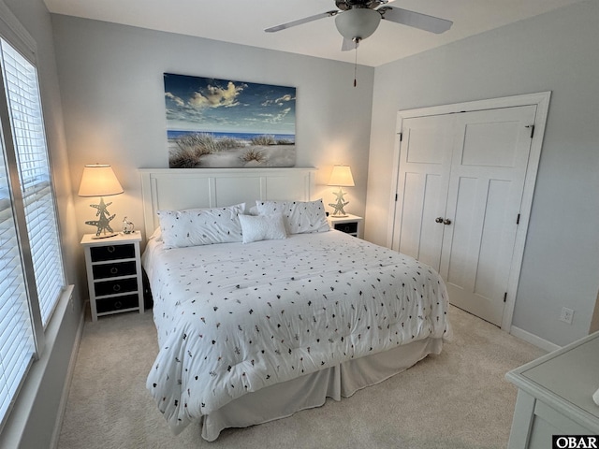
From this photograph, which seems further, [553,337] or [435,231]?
[435,231]

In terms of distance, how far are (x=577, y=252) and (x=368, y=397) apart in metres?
1.93

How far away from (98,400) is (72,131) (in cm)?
235

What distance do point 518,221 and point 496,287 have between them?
0.67m

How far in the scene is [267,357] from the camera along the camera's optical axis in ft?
5.94

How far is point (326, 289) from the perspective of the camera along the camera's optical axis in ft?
6.81

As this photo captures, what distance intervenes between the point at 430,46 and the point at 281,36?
1.55m

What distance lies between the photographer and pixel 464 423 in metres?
1.93

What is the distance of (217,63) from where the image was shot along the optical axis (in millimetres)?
3422

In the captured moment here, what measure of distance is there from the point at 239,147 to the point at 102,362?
2.41 metres

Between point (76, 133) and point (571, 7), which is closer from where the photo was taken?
point (571, 7)

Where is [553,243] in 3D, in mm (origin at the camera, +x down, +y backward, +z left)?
(154, -2613, -2041)

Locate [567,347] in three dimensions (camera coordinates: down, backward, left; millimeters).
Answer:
(435, -1149, -947)

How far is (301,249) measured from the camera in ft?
9.64

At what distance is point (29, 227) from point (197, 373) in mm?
1173

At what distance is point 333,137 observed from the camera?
422 cm

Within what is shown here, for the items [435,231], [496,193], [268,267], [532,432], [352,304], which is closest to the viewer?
[532,432]

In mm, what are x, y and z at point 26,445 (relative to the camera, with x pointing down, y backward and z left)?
(841, -1236, 1037)

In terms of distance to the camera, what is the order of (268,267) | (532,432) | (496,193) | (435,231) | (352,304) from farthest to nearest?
(435,231) → (496,193) → (268,267) → (352,304) → (532,432)

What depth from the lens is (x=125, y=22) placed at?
2.98 meters

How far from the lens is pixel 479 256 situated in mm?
3184

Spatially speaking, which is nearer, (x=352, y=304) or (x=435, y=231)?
(x=352, y=304)

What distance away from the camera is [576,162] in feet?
8.04
